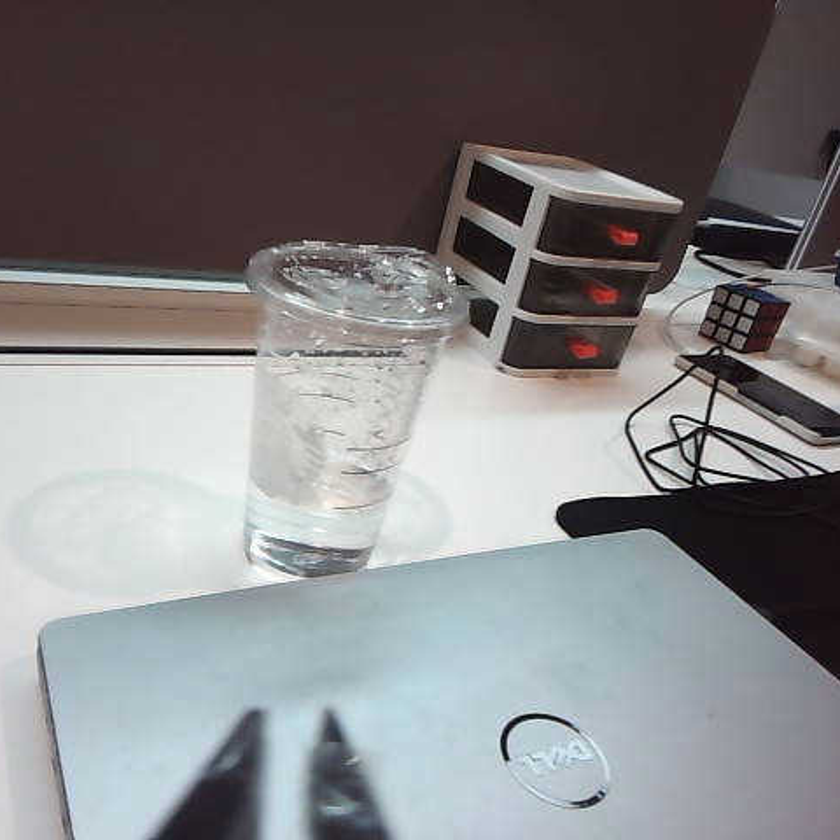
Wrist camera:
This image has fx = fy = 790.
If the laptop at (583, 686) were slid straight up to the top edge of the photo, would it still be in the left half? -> no
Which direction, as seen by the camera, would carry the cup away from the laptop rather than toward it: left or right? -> left
